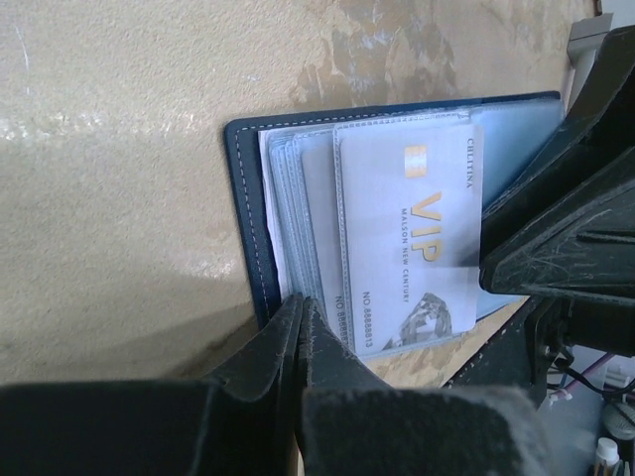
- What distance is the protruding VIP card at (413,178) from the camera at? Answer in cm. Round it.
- 14 cm
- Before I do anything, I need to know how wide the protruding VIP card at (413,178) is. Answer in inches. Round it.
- 2 in
